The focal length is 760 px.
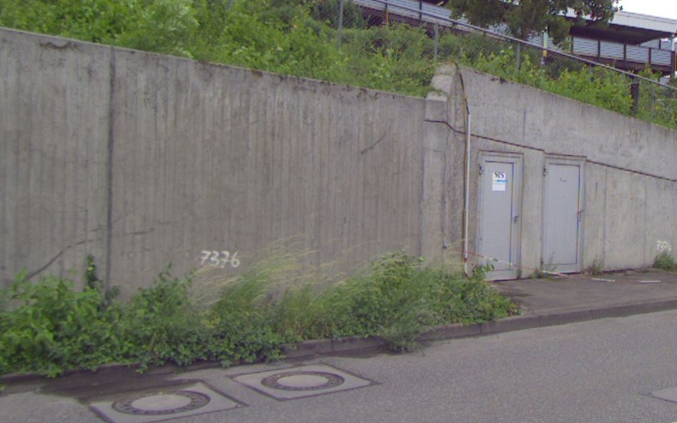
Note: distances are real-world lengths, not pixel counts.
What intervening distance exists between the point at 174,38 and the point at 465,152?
15.2ft

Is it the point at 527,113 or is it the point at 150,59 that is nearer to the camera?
the point at 150,59

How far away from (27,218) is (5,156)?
1.96ft

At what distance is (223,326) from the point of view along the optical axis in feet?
24.2

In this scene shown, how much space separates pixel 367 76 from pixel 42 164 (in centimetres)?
438

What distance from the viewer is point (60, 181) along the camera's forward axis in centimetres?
781

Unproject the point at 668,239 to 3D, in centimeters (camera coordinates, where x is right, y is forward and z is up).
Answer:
(673, 1491, -56)

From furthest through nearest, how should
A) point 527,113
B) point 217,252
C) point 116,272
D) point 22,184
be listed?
point 527,113 > point 217,252 > point 116,272 > point 22,184

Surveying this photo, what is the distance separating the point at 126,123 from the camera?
26.6ft

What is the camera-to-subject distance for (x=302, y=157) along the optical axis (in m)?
9.18

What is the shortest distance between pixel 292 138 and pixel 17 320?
3.63 metres

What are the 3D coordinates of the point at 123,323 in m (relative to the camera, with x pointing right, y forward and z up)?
(-1.90, 7.04, -0.96)

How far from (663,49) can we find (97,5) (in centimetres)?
5705

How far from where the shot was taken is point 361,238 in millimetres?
9643

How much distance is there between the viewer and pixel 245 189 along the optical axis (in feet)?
28.9

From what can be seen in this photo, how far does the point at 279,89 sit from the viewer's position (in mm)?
8971

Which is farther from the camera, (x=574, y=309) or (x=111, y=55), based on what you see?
(x=574, y=309)

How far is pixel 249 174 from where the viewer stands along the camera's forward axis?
8.83m

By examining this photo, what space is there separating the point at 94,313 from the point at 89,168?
1.42m

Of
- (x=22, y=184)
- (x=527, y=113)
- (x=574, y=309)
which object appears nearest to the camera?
(x=22, y=184)

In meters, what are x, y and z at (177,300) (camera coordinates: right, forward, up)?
(-1.49, 7.32, -0.80)

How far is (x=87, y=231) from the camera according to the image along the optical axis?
7960 mm
